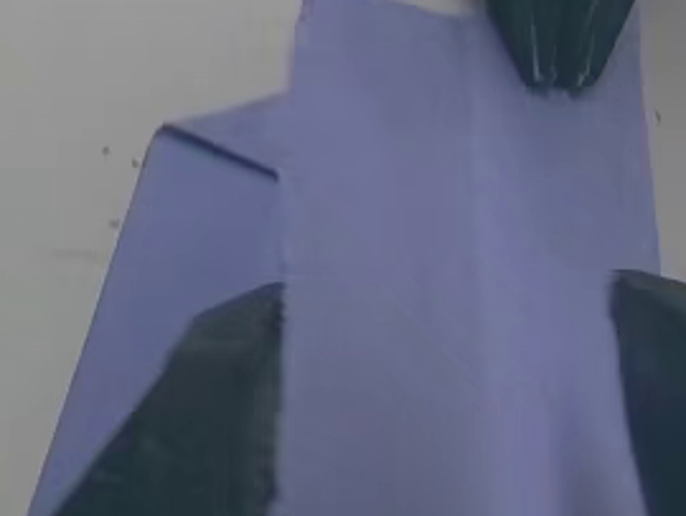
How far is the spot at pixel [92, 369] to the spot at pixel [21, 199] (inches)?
roughly 1.1in
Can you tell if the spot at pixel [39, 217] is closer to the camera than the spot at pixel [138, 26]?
yep
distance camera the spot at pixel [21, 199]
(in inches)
roughly 5.2in
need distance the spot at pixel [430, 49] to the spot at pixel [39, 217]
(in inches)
roughly 2.7in
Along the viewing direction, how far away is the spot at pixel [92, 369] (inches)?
roughly 4.7in
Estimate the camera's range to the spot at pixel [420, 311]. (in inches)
roughly 5.2in
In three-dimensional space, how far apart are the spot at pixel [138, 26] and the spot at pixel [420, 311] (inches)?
roughly 2.5in
